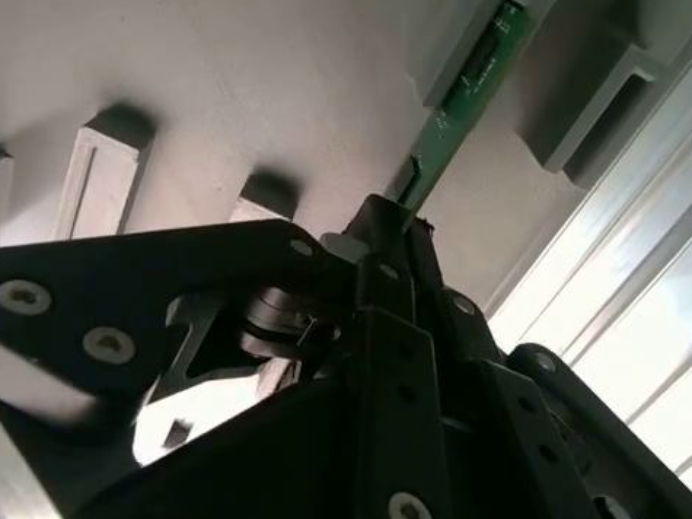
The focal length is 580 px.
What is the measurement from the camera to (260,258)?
108 mm

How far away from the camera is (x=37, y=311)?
0.074 meters

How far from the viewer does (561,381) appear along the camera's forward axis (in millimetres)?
119

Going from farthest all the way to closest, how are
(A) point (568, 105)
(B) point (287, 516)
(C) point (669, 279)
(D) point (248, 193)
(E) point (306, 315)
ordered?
(C) point (669, 279) → (D) point (248, 193) → (A) point (568, 105) → (E) point (306, 315) → (B) point (287, 516)

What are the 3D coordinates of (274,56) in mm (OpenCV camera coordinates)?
(-20, -56, 159)

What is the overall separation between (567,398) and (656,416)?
14.6 cm

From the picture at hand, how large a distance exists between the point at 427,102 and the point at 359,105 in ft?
0.085

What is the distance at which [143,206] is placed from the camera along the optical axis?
18.4cm

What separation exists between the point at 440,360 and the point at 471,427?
0.022 meters

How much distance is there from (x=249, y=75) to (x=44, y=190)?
7.8cm

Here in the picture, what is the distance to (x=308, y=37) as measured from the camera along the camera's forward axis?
0.156 metres

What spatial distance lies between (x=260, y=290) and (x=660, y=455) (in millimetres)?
217

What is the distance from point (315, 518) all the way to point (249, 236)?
60mm

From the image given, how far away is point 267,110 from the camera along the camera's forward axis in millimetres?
167

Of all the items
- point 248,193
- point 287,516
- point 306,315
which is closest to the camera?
point 287,516

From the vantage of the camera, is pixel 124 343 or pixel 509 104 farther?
pixel 509 104

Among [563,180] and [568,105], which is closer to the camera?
[568,105]

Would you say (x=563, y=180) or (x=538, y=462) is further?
(x=563, y=180)

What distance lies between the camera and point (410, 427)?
7.8 centimetres

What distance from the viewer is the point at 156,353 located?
78mm

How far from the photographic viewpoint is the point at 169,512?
0.200ft

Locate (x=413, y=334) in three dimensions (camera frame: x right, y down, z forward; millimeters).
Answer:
(12, 13, 99)

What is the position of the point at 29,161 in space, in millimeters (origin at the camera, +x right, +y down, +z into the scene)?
(-97, -30, 178)
